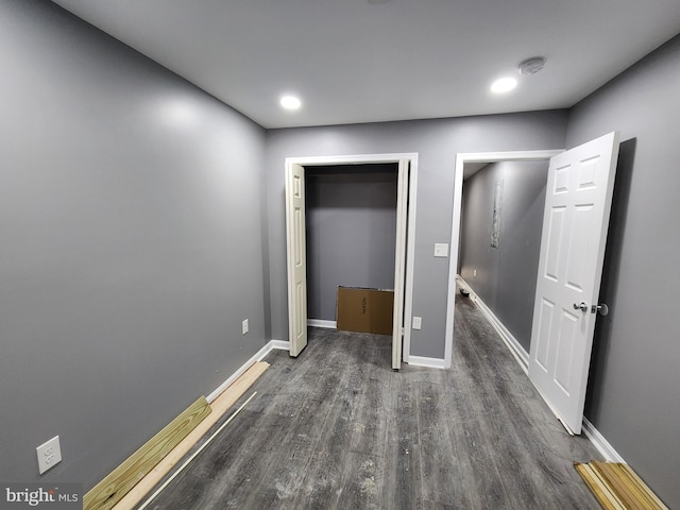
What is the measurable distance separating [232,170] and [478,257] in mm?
4377

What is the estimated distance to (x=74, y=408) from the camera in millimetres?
1271

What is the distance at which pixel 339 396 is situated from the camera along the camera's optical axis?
7.46 ft

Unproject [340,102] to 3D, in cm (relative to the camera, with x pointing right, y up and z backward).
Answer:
(0, 119, -215)

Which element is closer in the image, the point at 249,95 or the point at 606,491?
the point at 606,491

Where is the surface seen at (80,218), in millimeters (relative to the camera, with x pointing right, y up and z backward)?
(-1191, 168, -1266)

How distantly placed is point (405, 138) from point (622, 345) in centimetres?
214

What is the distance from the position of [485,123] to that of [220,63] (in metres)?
2.10

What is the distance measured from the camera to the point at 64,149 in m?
1.20

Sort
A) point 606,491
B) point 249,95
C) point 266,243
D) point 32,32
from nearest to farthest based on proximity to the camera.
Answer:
point 32,32, point 606,491, point 249,95, point 266,243

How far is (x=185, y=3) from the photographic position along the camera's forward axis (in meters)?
1.16

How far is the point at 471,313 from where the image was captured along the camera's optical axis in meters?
4.23

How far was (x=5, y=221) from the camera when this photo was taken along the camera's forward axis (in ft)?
3.39

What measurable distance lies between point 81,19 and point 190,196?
93cm

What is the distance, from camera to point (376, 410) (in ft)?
6.94

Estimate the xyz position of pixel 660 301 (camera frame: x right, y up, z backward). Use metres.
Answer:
(1.61, -0.23, -1.38)

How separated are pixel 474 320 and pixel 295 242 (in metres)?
2.86

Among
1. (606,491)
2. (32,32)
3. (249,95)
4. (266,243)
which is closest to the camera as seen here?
(32,32)

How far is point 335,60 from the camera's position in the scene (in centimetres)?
157

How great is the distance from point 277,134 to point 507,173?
2.99m

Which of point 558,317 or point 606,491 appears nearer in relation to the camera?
point 606,491

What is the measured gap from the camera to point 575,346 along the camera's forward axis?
185cm

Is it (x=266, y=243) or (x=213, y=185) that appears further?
(x=266, y=243)
